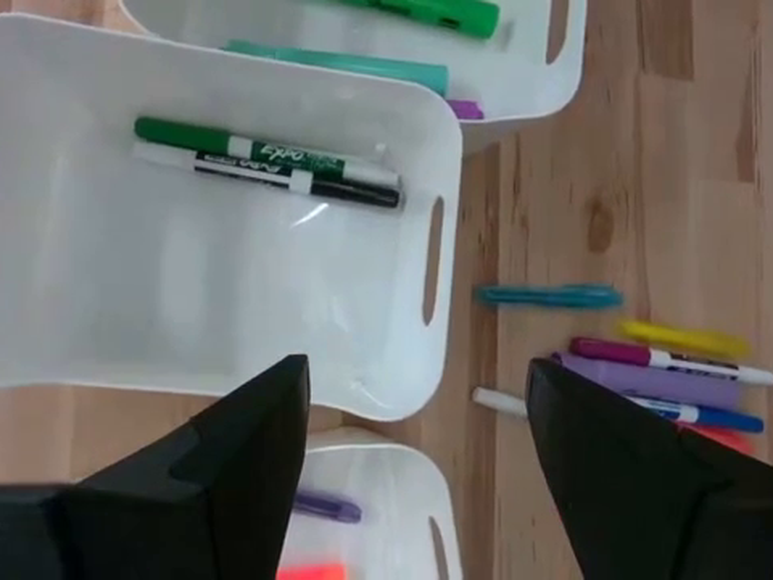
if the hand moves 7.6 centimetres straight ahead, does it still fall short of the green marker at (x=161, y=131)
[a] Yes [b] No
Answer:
[a]
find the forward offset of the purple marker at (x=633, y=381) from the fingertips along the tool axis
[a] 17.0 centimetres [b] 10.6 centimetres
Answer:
[a]
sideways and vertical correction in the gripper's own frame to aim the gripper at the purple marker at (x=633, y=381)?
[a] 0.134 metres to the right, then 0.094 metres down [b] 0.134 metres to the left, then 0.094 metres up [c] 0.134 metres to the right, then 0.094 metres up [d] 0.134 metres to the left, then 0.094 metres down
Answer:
[a]
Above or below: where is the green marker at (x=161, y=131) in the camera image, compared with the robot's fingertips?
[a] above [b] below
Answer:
[a]
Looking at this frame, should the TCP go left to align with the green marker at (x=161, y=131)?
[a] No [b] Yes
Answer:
[b]
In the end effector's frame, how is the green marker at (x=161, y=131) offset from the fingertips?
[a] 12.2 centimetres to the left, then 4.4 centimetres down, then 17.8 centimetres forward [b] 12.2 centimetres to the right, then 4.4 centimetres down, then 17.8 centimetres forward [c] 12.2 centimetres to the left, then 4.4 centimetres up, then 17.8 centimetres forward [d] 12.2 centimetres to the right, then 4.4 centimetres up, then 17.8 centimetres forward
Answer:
[c]
